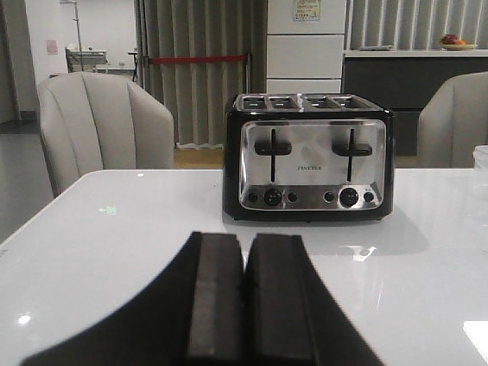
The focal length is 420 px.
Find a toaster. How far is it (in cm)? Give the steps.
Location: (310, 157)
Endpoints: (224, 157), (393, 157)
Size in pixels = 393 - 224 = 169 px
Actual size ≈ 24.9 cm
Distance from the camera = focal length × actual size / size in pixels = 420 × 24.9 / 169 = 61.9 cm
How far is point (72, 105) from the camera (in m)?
1.519
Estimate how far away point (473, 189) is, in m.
0.816
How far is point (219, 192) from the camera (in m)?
0.800
